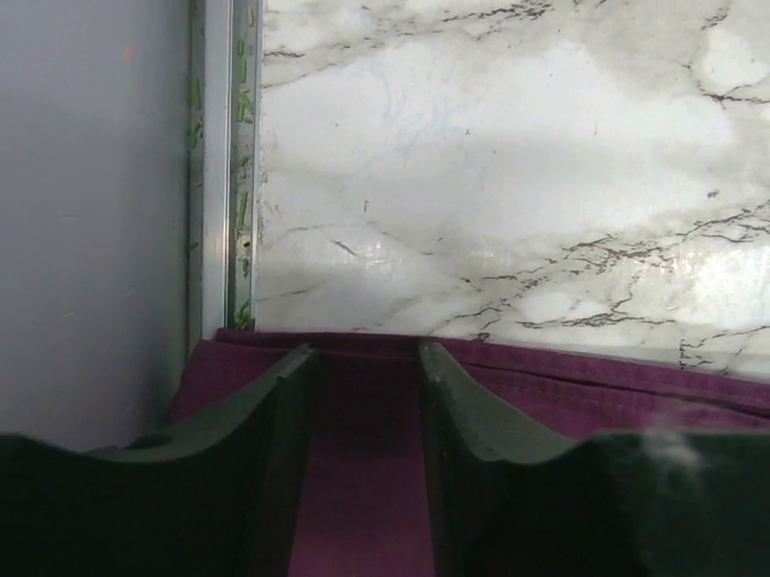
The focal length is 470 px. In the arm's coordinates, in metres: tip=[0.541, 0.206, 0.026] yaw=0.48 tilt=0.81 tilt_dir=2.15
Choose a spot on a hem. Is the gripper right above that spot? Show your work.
Hem: at (578, 361)
Where the gripper would land: (366, 353)
Error right in the image ≈ 0.065 m
Error up in the image ≈ -0.002 m
Image right, in the arm's axes = (cos(yaw), sin(yaw)) = (cos(0.48), sin(0.48)) = (0.887, 0.462)
Image up, in the arm's axes = (-sin(yaw), cos(yaw)) = (-0.462, 0.887)
Move = error right * image right + error up * image up = 0.065 * (0.887, 0.462) + (-0.002) * (-0.462, 0.887) = (0.059, 0.028) m
Goal = tip + move = (0.541, 0.206) + (0.059, 0.028) = (0.600, 0.234) m
Distance to move = sqrt(0.059^2 + 0.028^2) = 0.065 m
Lined up (within 0.02 m)? 0.065 >= 0.02, so no
